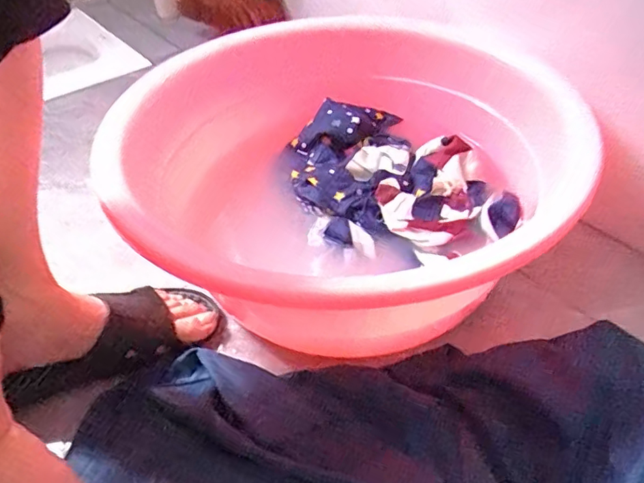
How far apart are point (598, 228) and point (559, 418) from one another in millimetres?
293

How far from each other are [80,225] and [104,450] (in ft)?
1.103

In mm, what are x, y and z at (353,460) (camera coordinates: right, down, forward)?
(28, 195, 455)

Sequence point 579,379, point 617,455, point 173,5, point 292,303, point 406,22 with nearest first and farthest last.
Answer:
point 292,303 < point 617,455 < point 579,379 < point 406,22 < point 173,5

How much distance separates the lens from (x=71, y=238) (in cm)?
70.1

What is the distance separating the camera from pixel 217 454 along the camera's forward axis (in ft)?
1.558

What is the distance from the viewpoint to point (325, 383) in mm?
508

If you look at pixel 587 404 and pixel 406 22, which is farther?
pixel 406 22

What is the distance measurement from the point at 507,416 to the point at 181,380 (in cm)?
31.3

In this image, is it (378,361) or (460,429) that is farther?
(378,361)

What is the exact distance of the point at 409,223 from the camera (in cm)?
55.9

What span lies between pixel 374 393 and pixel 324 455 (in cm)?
7.4

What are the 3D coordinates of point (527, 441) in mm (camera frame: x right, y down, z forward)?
(180, 175, 438)

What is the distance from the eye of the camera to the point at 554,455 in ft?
1.391

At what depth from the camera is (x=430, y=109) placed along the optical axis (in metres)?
0.685

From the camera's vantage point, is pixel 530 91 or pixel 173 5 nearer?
pixel 530 91

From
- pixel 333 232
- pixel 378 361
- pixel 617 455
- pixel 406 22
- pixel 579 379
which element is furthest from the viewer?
pixel 406 22

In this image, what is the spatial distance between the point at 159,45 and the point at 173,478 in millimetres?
994

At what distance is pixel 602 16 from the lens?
370mm

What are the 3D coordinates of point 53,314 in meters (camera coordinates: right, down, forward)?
(-0.236, 0.064, 0.470)

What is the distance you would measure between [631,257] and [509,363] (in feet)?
0.816

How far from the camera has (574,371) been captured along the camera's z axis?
46.2 cm

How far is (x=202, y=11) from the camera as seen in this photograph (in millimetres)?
1066
